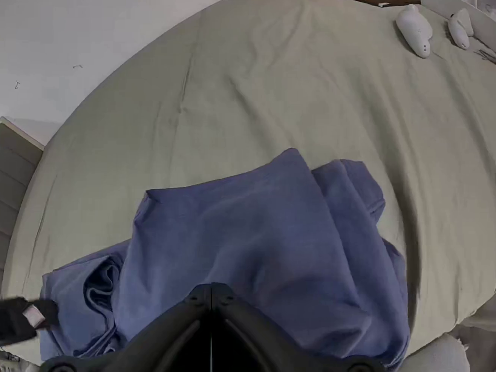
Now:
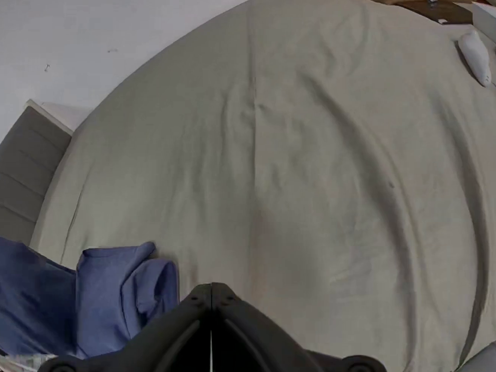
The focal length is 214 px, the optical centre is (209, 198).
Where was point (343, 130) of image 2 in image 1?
[250, 122]
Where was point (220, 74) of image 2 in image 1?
[161, 83]
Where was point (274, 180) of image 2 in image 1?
[184, 176]
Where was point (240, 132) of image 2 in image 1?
[165, 135]
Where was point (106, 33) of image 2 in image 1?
[70, 49]
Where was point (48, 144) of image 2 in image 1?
[21, 160]
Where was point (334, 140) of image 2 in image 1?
[241, 132]
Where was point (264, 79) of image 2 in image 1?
[193, 84]
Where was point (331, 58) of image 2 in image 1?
[255, 55]
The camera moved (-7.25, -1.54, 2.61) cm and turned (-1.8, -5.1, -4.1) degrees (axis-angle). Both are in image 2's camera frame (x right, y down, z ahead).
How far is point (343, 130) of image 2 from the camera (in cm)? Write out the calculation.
In image 1: (250, 122)
Lens distortion: too large to triangulate
Depth ≈ 19.6 cm
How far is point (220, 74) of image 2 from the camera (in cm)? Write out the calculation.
In image 1: (161, 83)
Lens distortion: too large to triangulate
Depth ≈ 39.3 cm
